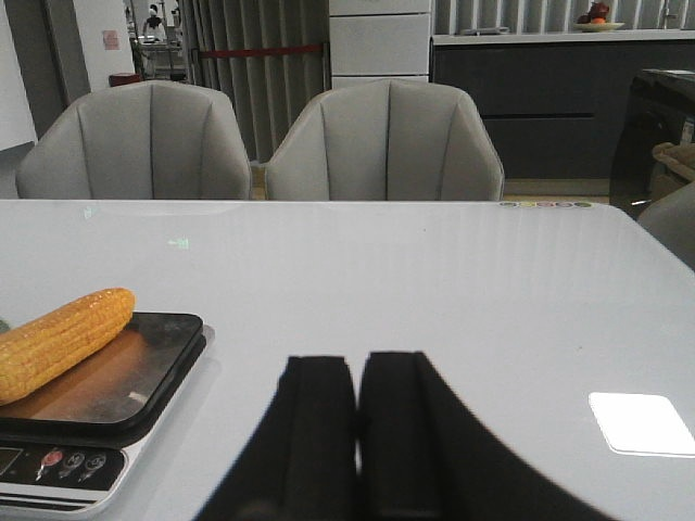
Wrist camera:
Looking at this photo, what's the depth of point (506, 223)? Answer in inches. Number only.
30.1
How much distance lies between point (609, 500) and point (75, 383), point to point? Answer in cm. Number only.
35.8
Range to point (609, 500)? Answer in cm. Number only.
32.1
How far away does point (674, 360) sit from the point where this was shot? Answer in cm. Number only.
44.8
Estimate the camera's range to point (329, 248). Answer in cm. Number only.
70.3
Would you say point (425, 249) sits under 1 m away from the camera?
yes
